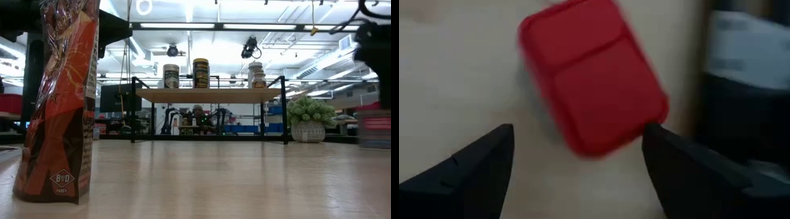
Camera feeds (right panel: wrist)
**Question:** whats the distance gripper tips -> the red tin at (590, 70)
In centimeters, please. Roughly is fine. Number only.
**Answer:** 3

